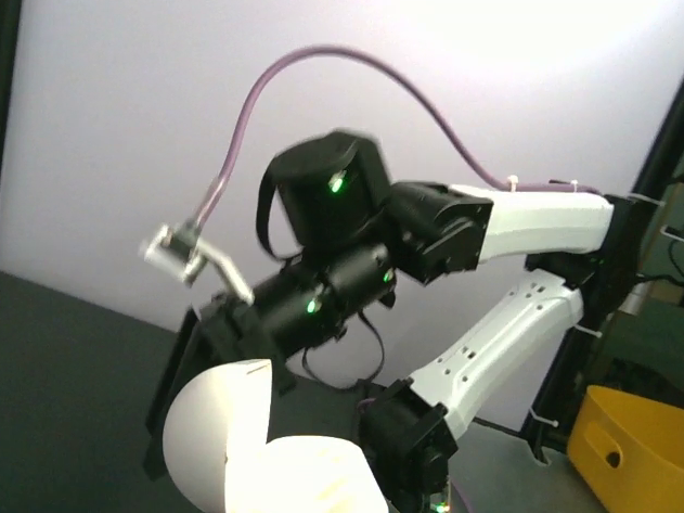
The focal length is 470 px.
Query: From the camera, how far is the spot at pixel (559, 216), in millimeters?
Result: 433
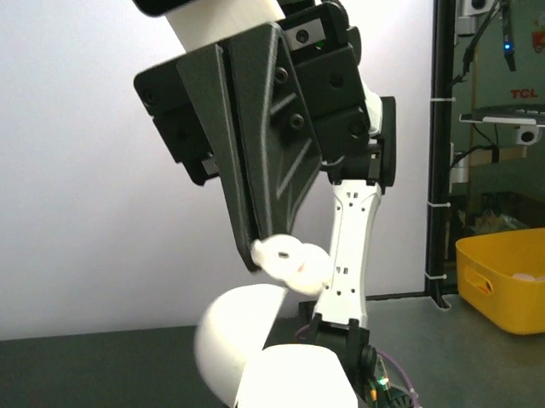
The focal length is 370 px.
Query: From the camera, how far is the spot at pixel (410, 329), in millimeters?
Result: 682
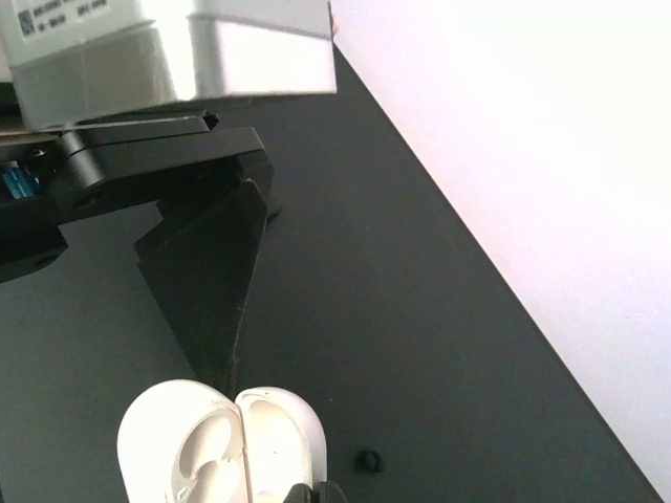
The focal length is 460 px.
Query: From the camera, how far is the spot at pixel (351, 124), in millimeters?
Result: 738
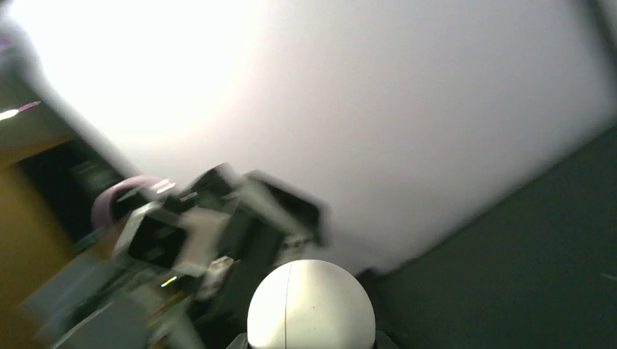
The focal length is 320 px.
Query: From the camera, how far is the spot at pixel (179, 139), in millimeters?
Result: 683
